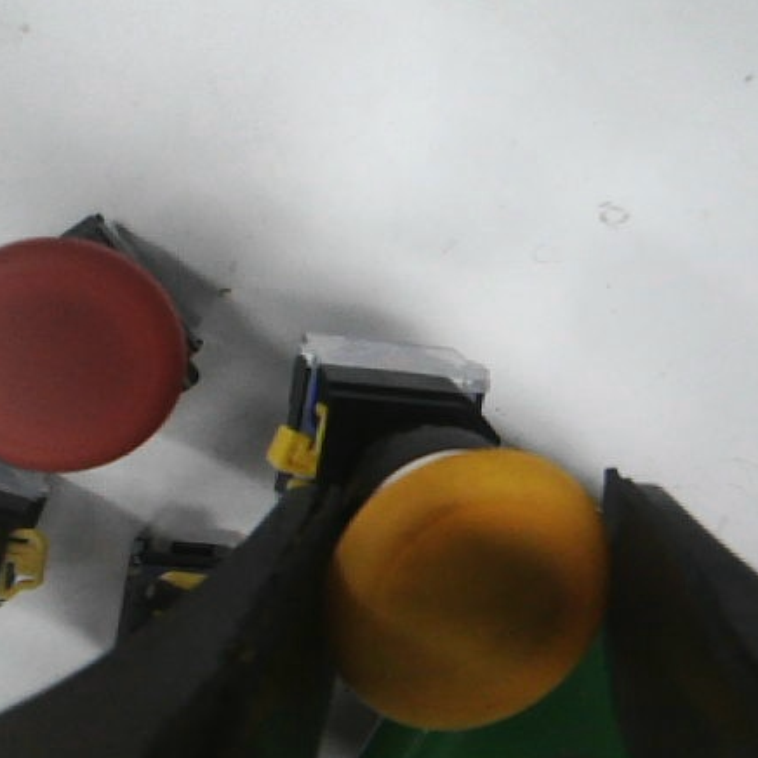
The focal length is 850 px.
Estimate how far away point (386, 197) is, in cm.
22.2
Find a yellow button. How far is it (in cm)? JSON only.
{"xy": [465, 593], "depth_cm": 10.9}
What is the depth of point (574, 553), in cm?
11.3
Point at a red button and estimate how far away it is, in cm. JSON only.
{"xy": [56, 343], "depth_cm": 13.7}
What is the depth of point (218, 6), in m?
0.202
